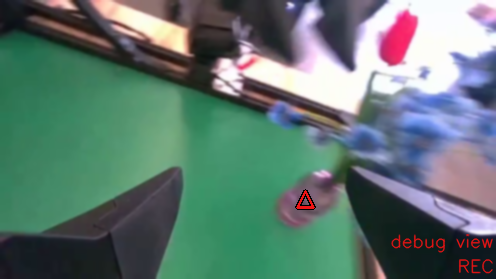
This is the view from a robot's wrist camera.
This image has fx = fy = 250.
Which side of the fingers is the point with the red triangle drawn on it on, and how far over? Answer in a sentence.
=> Centering the tool tip on the point with the red triangle drawn on it calls for a sideways translation of 8 cm to the right.
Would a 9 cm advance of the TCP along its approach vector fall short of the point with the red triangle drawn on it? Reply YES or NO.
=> YES
